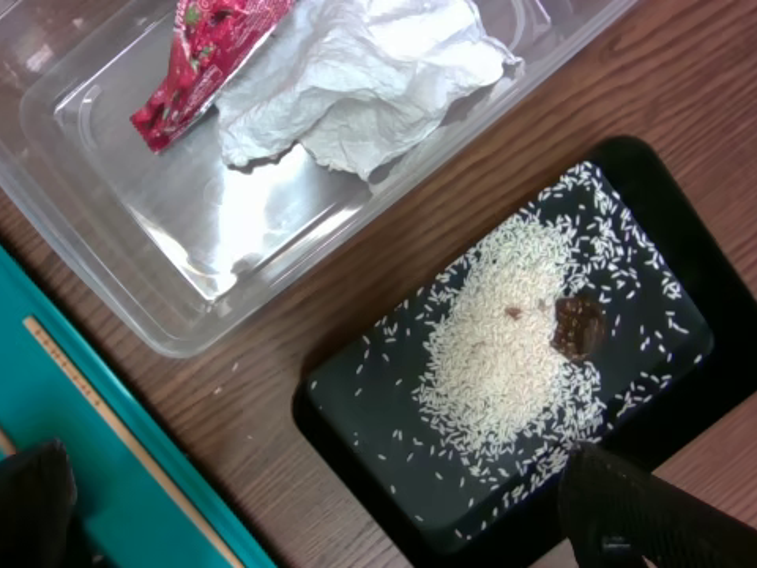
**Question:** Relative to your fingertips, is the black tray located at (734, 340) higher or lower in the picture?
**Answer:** Higher

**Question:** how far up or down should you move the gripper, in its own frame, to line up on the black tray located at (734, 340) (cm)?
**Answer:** Down: 10.8cm

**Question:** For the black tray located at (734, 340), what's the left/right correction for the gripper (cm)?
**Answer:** Right: 28.4cm

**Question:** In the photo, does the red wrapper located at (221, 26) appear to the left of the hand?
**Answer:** Yes

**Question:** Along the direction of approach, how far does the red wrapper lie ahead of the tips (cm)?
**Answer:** About 24.6cm

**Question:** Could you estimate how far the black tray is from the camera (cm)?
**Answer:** About 34.4cm

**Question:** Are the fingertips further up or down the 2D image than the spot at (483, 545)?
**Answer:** Up

